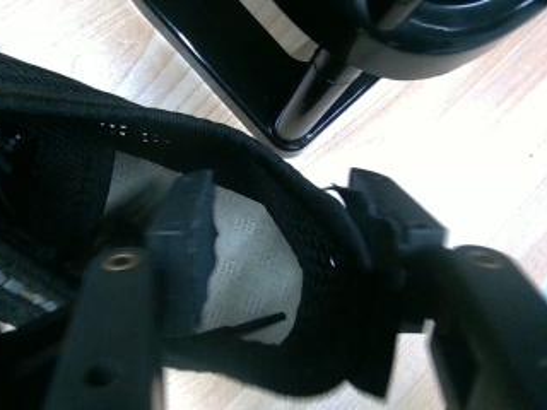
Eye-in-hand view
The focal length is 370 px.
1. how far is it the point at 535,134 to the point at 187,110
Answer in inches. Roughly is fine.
8
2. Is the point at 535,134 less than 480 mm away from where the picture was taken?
Yes.
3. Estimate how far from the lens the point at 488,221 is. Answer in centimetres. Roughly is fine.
21
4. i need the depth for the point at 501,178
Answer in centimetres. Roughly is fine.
22
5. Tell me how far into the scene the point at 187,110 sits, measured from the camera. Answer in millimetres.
188
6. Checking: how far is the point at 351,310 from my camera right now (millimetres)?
92
